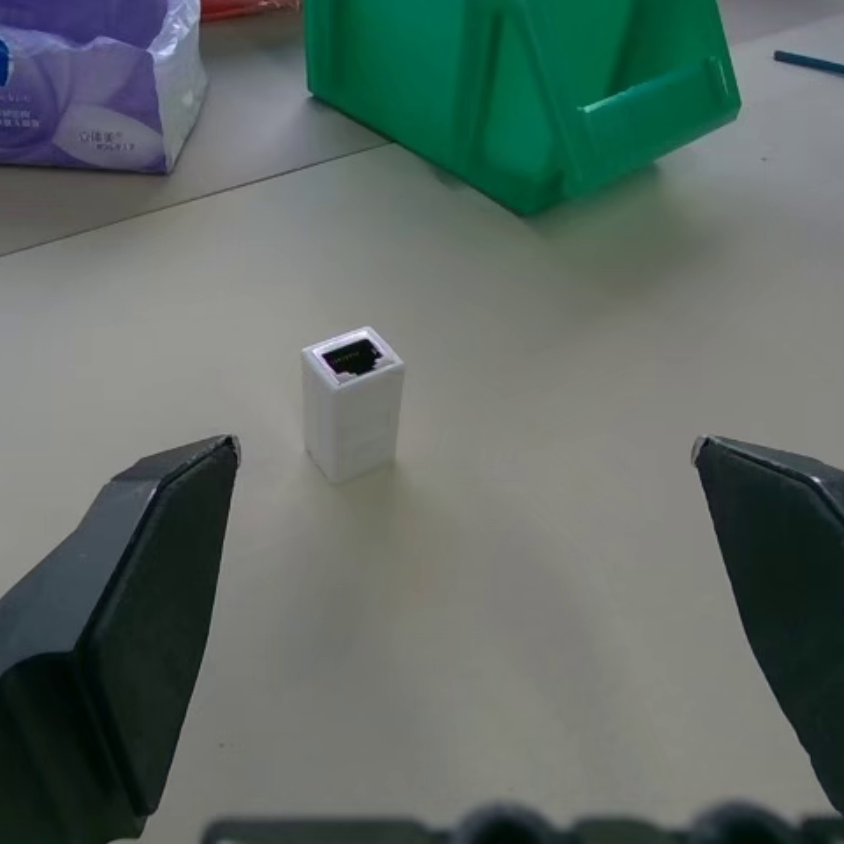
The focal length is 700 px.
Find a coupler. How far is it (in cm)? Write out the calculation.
Location: (356, 405)
Opposite edges: (302, 405), (399, 403)
Apparent size = √((399 - 302)² + (405 - 403)²) = 97 px
Actual size ≈ 2.5 cm
Distance from the camera = focal length · actual size / apparent size = 700 · 2.5 / 97 = 18.0 cm
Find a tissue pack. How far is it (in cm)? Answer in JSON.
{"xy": [27, 80], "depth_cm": 24.4}
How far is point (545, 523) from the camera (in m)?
0.186
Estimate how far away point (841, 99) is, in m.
0.394
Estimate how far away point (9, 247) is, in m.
0.247
